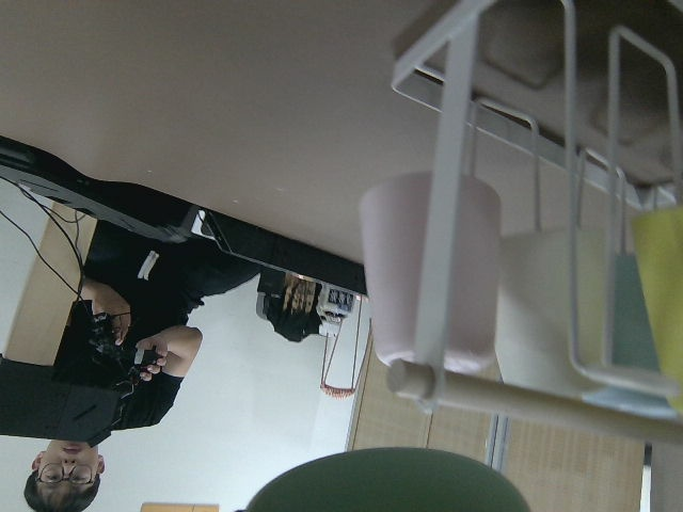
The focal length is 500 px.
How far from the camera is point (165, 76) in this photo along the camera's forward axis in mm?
347

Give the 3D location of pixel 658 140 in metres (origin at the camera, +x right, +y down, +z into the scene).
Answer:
(0.196, -0.074, 0.306)

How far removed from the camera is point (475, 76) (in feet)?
0.921

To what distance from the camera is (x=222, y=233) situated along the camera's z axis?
69.8 centimetres

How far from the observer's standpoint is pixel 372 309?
24.7 centimetres

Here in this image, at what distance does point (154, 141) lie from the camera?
47.0 centimetres

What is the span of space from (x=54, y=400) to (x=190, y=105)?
92.3 cm

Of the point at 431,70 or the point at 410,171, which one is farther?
the point at 410,171

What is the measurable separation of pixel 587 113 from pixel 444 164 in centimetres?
13.2

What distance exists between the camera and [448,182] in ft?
0.701

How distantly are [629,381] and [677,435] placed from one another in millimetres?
98

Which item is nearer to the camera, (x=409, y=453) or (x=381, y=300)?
(x=409, y=453)

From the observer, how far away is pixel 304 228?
68.1 centimetres

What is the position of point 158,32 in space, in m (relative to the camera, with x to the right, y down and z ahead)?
(-0.110, -0.136, 0.298)

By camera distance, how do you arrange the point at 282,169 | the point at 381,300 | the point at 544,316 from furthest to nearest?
the point at 282,169 → the point at 544,316 → the point at 381,300

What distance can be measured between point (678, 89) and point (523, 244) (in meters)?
0.111

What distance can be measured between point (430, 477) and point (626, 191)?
29.4 centimetres

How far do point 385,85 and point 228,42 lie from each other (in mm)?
98

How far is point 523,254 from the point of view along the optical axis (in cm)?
26.9

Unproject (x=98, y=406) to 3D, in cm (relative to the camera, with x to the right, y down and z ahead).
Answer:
(-54.4, 33.1, 110.8)

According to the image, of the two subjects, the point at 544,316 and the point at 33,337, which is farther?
the point at 33,337

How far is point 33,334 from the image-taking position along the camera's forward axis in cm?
103.4

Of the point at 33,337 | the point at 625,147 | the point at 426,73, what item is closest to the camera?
the point at 426,73
